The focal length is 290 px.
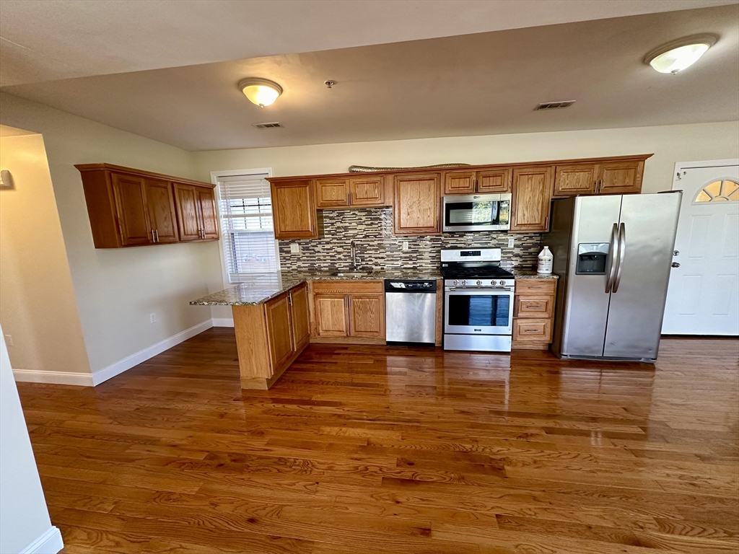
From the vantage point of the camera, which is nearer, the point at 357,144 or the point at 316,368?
the point at 316,368

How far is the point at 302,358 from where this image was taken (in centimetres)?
344

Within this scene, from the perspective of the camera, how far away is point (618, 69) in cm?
218

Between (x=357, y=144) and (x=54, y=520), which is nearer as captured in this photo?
(x=54, y=520)

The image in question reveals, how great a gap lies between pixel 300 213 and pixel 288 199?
0.80 ft

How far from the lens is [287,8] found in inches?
45.8

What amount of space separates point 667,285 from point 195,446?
4.44 meters

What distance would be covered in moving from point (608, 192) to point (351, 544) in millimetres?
4107

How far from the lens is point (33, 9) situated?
114 cm

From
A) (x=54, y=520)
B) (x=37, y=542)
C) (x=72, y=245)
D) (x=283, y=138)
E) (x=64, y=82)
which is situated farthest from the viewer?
(x=283, y=138)

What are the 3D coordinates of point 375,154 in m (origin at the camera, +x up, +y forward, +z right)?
(1.68, 3.95, 0.08)

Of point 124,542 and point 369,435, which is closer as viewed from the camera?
point 124,542

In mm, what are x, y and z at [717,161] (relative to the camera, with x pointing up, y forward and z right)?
(1367, 3428, 4136)

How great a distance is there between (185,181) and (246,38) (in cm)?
294

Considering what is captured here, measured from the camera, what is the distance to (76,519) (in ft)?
5.01

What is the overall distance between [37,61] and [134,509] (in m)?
2.41

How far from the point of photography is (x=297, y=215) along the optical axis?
3.83m

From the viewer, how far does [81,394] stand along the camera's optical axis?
2.78m

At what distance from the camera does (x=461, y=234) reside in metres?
3.90

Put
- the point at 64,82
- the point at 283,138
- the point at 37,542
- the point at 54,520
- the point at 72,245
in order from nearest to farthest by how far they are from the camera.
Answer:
the point at 37,542, the point at 54,520, the point at 64,82, the point at 72,245, the point at 283,138

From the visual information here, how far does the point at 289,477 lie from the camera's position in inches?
68.9

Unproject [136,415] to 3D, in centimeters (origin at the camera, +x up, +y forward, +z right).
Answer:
(-116, 240, -194)

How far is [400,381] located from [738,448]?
2.30 meters
